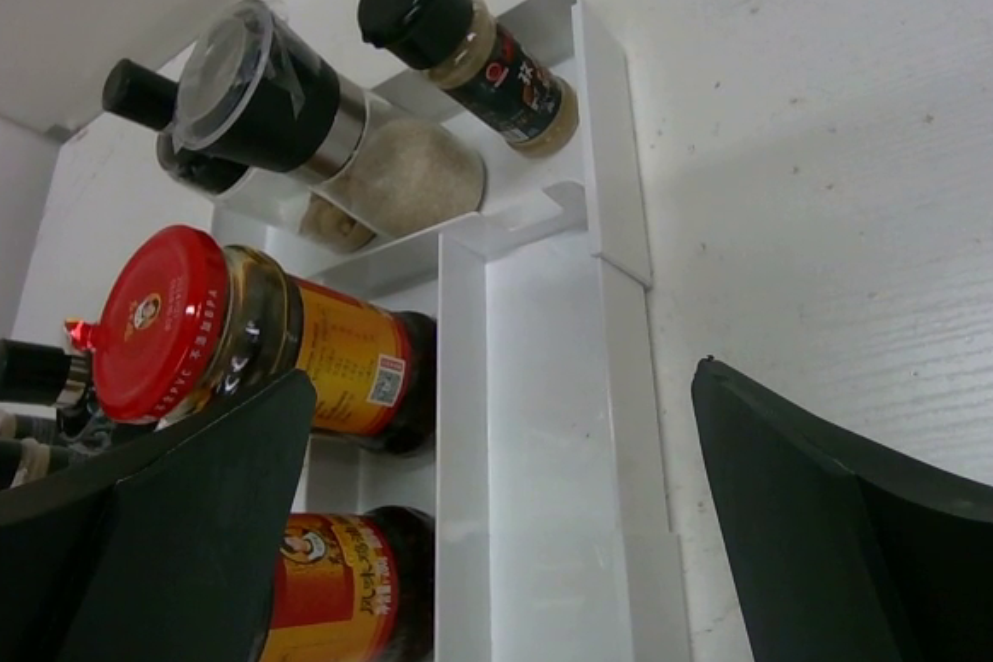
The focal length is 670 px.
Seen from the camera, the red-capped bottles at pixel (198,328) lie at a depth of 199 mm.
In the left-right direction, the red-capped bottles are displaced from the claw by 92 mm left.
